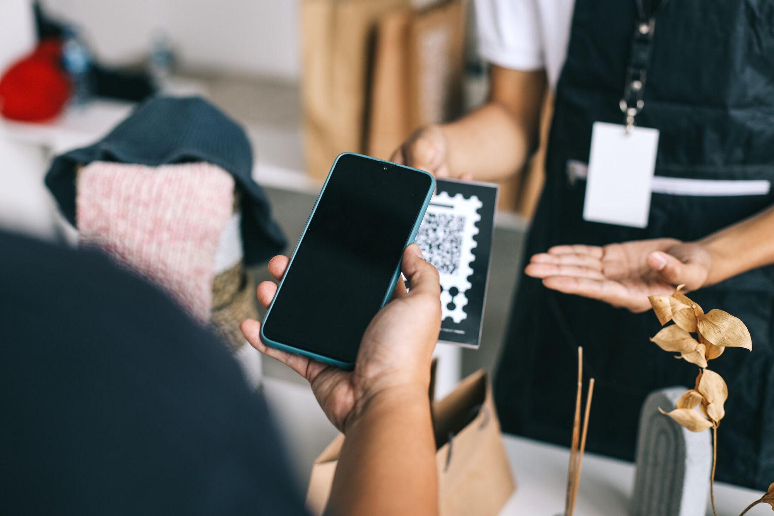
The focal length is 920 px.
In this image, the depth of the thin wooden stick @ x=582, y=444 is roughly 68 centimetres.
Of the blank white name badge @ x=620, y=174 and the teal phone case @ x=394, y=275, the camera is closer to the teal phone case.
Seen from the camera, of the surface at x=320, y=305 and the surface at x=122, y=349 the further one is the surface at x=320, y=305.
